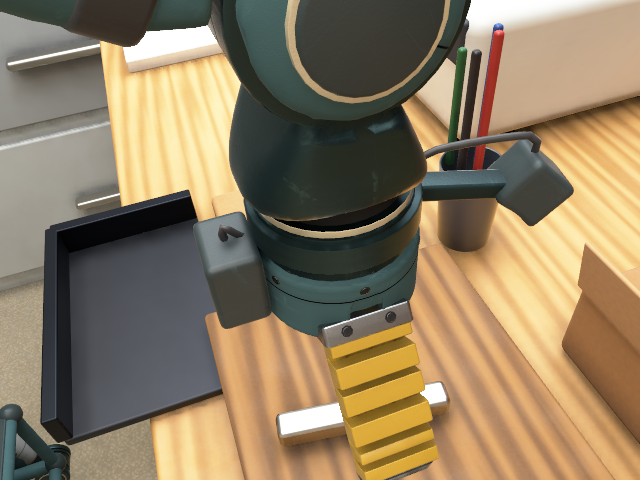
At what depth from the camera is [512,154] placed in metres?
0.230

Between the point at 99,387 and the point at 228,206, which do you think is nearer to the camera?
the point at 99,387

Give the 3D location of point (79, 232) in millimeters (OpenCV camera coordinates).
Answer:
(-272, -8, 627)

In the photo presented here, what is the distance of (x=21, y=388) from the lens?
1.455m

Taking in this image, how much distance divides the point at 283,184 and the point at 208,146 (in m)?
0.653

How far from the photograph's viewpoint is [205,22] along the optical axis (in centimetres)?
13.2

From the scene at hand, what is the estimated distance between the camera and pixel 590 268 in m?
0.425

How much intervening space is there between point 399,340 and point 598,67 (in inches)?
25.64

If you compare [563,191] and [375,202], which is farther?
[563,191]

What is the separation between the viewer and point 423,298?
540 mm

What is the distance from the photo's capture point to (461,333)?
50.7cm

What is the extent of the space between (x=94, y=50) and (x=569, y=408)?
124.2 cm

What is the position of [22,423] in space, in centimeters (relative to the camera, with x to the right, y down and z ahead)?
(-46.5, 28.7, 86.5)

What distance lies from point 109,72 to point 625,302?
0.901 meters

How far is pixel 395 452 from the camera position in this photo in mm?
231

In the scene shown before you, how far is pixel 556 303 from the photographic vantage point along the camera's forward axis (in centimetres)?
55.5

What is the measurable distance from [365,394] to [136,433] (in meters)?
1.275

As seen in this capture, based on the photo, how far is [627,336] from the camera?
414 millimetres

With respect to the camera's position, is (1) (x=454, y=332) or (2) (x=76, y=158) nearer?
(1) (x=454, y=332)

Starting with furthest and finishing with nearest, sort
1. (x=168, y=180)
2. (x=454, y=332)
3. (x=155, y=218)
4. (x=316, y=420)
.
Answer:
(x=168, y=180) > (x=155, y=218) > (x=454, y=332) > (x=316, y=420)

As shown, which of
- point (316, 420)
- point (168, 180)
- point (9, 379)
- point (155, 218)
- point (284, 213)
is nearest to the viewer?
point (284, 213)

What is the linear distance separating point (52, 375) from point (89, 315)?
10.1 cm

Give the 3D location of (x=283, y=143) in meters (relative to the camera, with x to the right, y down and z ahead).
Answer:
(-0.011, -0.029, 0.166)
